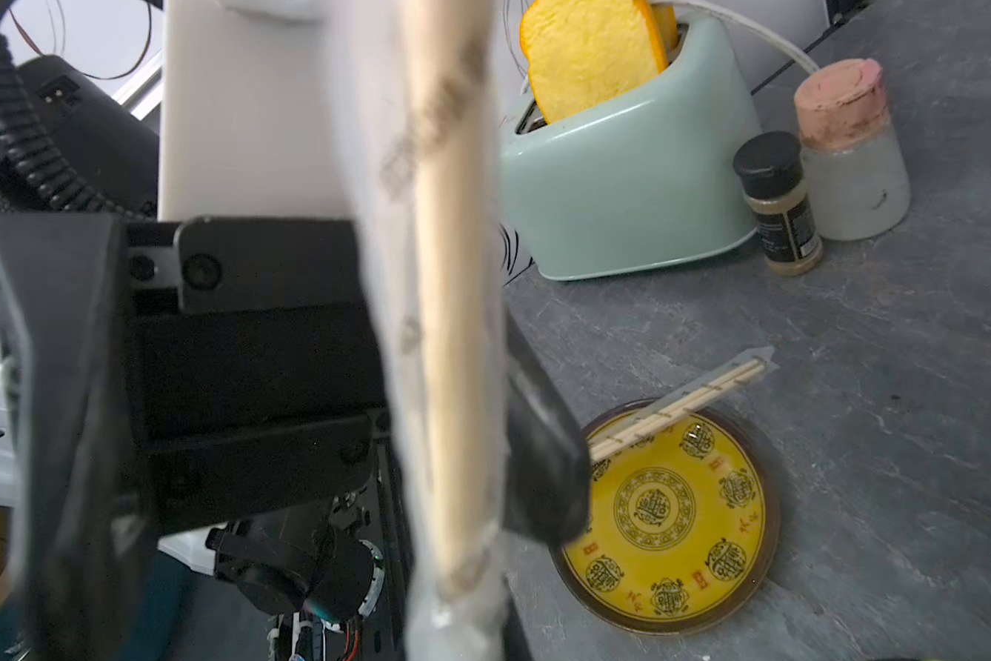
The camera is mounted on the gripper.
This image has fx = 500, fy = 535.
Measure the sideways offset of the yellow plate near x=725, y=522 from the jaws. 16.4 cm to the right
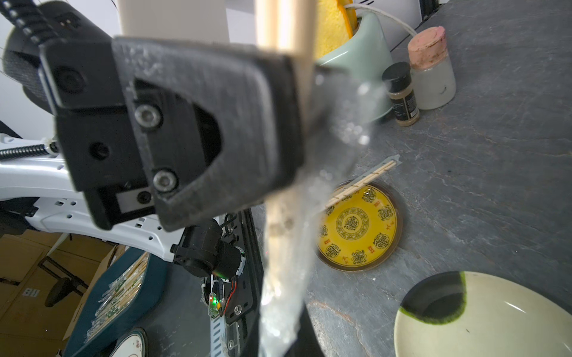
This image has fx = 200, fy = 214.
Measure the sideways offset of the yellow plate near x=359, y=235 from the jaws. 12.5 cm to the right
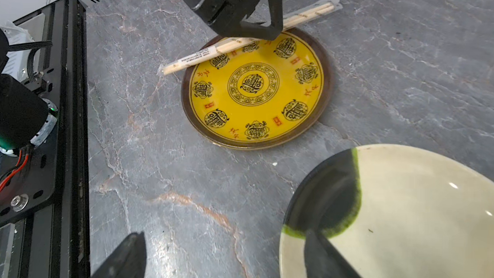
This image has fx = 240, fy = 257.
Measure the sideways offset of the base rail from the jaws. 17.7 cm to the left
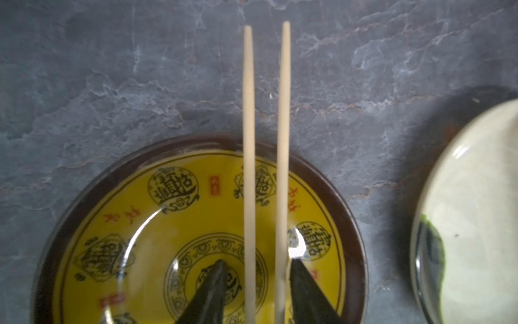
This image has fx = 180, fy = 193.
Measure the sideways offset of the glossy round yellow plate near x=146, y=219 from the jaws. 5.4 cm to the left
